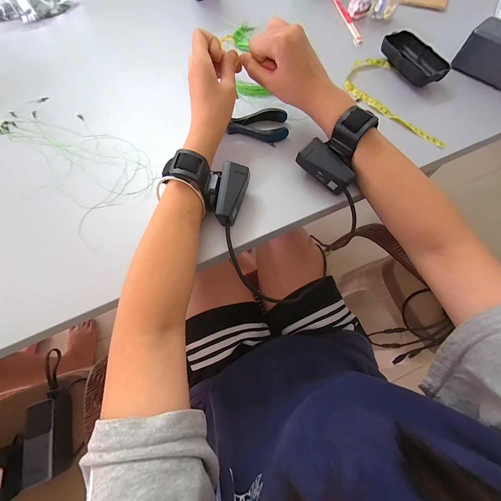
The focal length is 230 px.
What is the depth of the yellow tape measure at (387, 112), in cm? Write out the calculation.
Endpoints: (343, 84), (445, 144)
Actual span ≈ 17.8 cm
Apparent span = √((445 - 343)² + (144 - 84)²) = 118 px
Depth = focal length × actual span / apparent span = 230 × 17.8 / 118 = 34.7 cm
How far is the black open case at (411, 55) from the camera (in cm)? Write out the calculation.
Endpoints: (386, 35), (438, 81)
Actual span ≈ 10.9 cm
Apparent span = √((438 - 386)² + (81 - 35)²) = 69 px
Depth = focal length × actual span / apparent span = 230 × 10.9 / 69 = 36.3 cm
